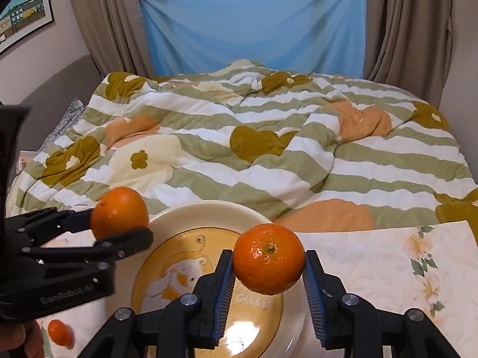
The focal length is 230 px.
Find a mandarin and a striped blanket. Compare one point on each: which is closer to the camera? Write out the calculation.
Mandarin: at (268, 253), depth ≈ 10.4 cm
Striped blanket: at (319, 152), depth ≈ 54.3 cm
Depths: 10.4 < 54.3
Closer to the camera: mandarin
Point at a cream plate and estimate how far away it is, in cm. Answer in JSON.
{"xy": [166, 271], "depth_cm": 22.0}
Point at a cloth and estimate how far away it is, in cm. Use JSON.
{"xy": [298, 20], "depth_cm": 93.8}
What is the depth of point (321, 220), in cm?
42.4
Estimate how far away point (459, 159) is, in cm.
51.9
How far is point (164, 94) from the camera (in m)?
0.704
